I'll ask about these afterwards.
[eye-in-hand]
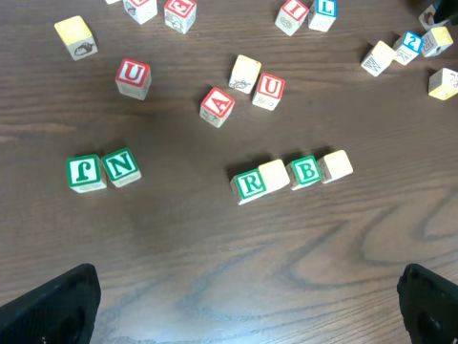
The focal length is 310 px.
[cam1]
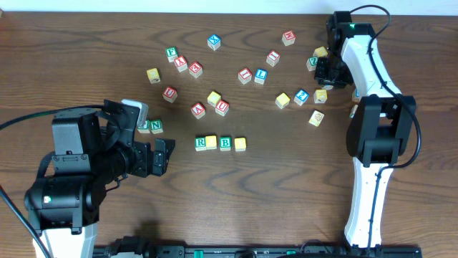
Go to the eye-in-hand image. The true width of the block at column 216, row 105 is 34 millimetres.
